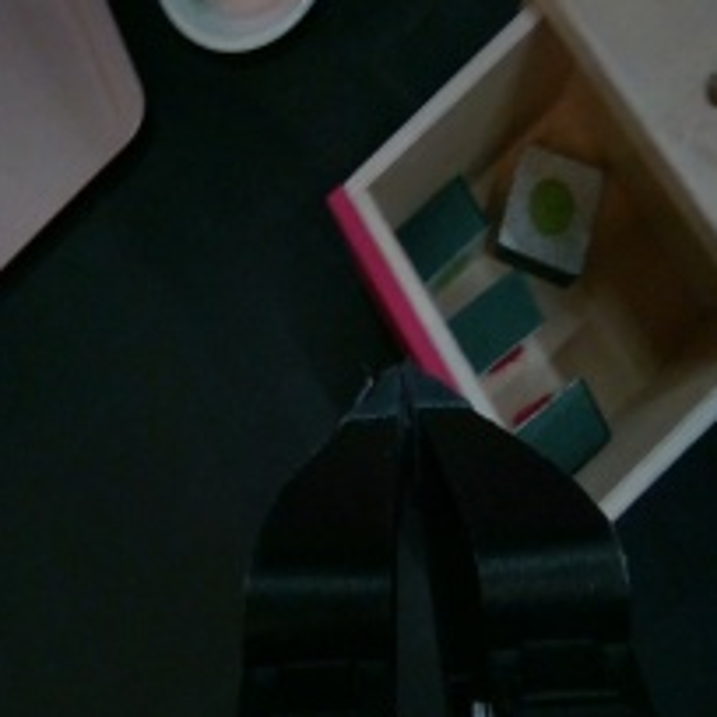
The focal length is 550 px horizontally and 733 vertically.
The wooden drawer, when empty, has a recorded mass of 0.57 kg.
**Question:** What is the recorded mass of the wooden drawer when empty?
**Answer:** The recorded mass of the empty wooden drawer is 0.57 kg.

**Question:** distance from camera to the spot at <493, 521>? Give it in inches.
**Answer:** 3 in

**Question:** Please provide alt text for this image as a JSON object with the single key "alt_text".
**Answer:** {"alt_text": "Dim overhead view of a black gripper next to an open wooden drawer holding small green and white blocks"}

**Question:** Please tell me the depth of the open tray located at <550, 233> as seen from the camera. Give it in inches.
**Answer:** 9 in

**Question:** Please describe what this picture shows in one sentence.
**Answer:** A dark gripper is positioned over a dark surface beside an open wooden drawer with a pink front edge, which contains several small green-backed blocks, while a pale pink object and part of a round dish are visible at the upper left.

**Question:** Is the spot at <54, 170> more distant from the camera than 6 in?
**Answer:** yes

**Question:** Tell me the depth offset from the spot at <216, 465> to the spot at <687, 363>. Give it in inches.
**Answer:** -2 in

